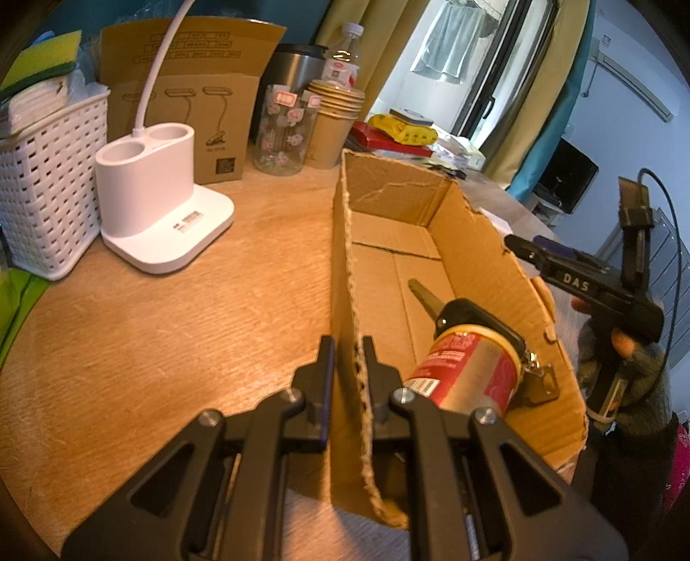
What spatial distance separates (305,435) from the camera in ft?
0.217

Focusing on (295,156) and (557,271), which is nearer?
(557,271)

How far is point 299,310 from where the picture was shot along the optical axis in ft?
0.554

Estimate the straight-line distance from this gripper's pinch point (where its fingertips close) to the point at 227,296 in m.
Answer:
0.082

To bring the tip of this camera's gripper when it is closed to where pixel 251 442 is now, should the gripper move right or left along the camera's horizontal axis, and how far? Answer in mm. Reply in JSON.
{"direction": "left", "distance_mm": 24}

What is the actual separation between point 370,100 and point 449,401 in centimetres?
52.9

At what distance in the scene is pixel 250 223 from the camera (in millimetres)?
215

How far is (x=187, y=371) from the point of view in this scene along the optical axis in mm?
116

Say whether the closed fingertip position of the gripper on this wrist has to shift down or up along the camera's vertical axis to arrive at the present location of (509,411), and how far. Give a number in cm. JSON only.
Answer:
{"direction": "down", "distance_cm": 5.0}

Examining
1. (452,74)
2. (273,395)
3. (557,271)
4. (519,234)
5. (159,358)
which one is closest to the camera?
(273,395)

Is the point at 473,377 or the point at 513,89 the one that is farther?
the point at 513,89

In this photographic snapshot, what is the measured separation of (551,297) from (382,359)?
11.5cm

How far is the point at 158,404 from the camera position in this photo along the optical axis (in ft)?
0.320

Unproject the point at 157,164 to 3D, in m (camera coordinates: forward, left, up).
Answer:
(0.139, 0.130, 0.080)

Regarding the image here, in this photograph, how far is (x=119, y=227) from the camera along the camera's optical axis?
136mm

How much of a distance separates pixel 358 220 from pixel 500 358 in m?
0.187

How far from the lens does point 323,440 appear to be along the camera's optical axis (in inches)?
2.56

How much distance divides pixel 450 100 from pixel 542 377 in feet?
6.815

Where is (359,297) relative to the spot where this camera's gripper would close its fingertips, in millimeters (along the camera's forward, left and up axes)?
(59, -12, 20)

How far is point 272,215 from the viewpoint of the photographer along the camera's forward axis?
0.232 metres

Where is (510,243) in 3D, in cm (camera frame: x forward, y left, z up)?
(20.9, -15.6, 3.2)

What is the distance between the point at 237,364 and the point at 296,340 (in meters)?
0.039

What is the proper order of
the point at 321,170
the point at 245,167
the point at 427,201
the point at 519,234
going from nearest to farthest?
1. the point at 427,201
2. the point at 245,167
3. the point at 321,170
4. the point at 519,234

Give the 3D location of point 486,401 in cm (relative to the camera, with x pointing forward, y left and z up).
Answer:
(8.8, -5.9, -5.1)

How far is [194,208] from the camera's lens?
7.37 inches

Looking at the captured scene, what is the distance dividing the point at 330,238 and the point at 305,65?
0.244 m
